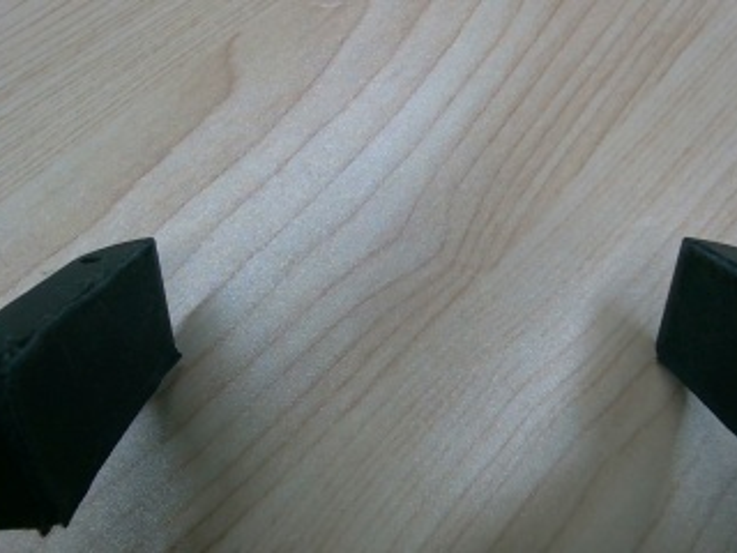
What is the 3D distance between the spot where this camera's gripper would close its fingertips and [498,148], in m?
0.04

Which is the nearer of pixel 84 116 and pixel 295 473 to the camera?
pixel 295 473

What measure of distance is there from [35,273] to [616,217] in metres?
0.13

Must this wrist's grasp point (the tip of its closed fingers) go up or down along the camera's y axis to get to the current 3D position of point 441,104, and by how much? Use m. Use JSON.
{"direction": "up", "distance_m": 0.037}

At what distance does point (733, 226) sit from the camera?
109mm

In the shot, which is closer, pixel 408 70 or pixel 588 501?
pixel 588 501

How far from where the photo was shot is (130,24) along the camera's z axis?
130 mm

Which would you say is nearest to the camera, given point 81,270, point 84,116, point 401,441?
point 81,270

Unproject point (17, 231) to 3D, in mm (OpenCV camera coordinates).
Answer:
(-76, -10, 110)

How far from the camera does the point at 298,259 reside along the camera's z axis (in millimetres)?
107

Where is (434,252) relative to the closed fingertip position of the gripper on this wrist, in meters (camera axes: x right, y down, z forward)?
(0.006, -0.001, 0.000)

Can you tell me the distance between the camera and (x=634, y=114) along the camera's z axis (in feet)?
0.39

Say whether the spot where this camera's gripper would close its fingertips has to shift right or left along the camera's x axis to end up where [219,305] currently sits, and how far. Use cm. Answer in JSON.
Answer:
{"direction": "left", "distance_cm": 3.9}

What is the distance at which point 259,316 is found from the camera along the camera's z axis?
103mm

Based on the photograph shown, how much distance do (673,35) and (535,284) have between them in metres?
0.08

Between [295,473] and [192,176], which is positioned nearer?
[295,473]

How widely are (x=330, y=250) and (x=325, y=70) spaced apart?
0.05 meters

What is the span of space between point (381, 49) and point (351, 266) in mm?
60

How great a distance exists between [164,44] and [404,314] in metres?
0.09

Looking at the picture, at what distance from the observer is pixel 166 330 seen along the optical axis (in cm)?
8.4

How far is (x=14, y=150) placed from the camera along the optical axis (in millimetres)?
117

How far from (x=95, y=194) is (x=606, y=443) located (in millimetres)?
119

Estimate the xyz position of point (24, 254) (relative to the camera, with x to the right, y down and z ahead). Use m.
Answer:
(-0.073, -0.005, 0.108)

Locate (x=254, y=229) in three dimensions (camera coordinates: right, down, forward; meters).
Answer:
(-0.025, -0.010, 0.110)

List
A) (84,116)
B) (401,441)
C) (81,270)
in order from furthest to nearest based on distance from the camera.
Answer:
(84,116) → (401,441) → (81,270)

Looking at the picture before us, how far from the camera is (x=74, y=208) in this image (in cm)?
11.2

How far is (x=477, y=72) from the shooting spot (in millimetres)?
125
